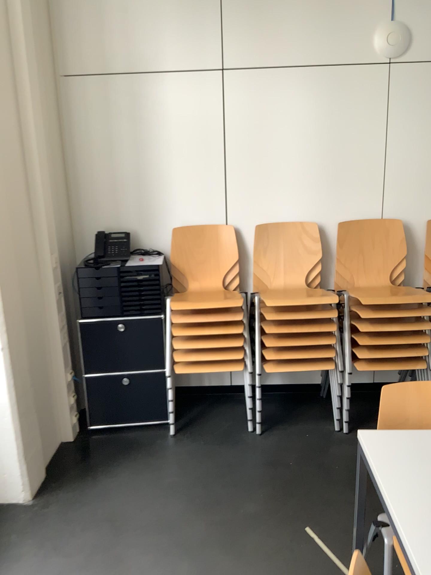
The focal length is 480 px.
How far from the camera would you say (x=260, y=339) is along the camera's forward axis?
2.71 metres

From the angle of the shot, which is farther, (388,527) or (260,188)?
(260,188)

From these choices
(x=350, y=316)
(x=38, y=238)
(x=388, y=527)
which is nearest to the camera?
(x=388, y=527)

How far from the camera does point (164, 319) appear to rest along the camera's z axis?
289 centimetres

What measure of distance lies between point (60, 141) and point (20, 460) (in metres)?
1.86

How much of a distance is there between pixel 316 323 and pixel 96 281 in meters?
1.31

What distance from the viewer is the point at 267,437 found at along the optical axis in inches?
112

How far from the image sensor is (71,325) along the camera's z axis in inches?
117

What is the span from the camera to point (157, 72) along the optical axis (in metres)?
2.90

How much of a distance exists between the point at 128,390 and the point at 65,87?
6.20 ft

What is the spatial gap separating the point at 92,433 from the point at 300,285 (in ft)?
5.23

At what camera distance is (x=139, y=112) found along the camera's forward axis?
2955 millimetres

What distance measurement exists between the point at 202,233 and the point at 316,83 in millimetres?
1141

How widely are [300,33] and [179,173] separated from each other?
108cm

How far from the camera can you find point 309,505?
2.29 metres

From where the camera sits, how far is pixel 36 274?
8.35 ft

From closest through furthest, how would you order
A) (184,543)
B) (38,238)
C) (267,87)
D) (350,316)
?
(184,543), (38,238), (350,316), (267,87)

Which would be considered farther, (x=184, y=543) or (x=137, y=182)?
(x=137, y=182)

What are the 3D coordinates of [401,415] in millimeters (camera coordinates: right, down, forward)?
(652, 468, 1673)

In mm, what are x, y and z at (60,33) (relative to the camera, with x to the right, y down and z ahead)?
(-911, -1464, 2844)

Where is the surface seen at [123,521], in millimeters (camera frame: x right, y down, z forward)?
(-422, 1112, 2227)

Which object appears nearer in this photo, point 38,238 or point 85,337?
point 38,238

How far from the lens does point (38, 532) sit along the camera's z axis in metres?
2.19
